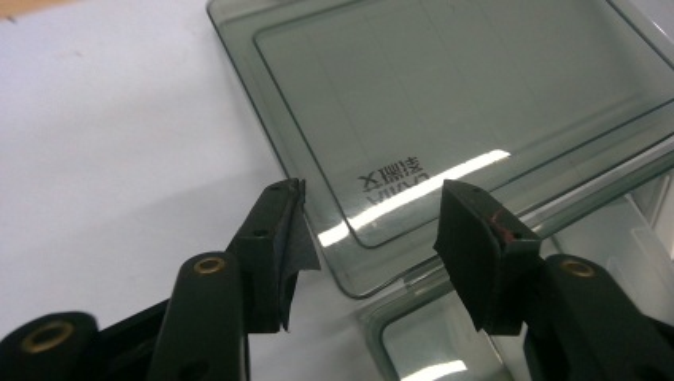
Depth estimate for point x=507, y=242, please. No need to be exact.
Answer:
7 cm
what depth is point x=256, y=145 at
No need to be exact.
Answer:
14 cm
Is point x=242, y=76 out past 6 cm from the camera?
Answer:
yes
